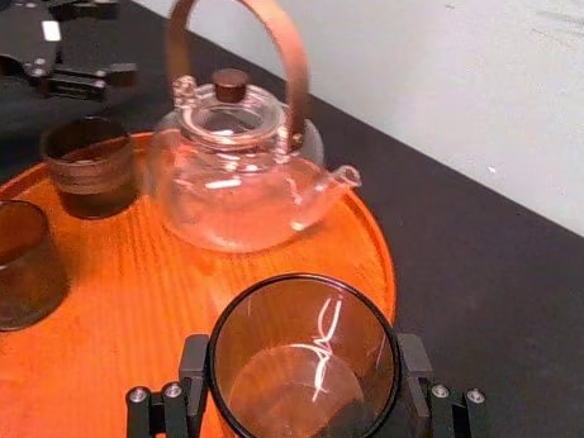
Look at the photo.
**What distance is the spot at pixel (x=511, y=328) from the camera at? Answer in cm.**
35

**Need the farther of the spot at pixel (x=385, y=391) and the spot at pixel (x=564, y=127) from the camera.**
spot at pixel (x=564, y=127)

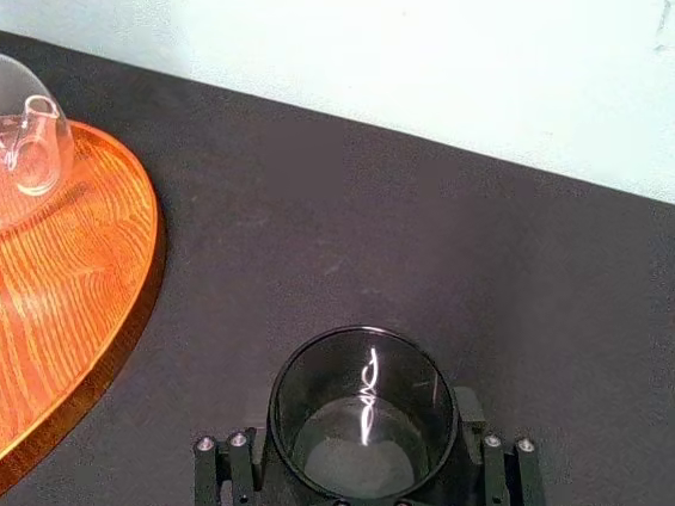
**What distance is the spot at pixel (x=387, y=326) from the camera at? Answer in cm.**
25

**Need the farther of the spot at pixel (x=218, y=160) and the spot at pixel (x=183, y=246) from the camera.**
spot at pixel (x=218, y=160)

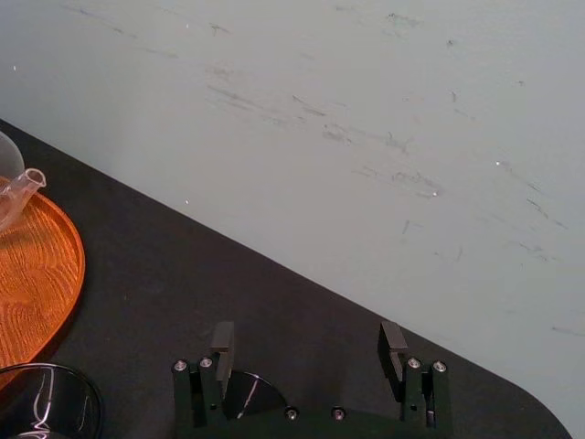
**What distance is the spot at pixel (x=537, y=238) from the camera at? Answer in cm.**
36

